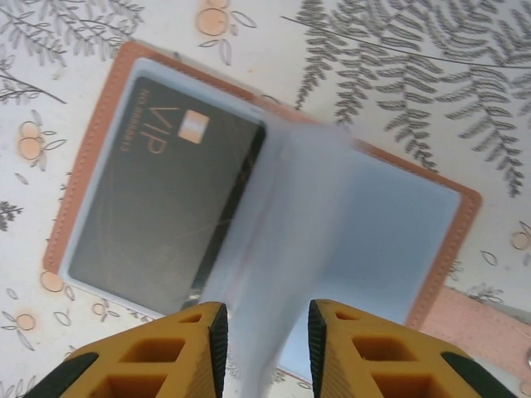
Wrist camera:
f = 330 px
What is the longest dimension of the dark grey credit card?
~8.6cm

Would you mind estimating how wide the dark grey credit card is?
~5.5cm

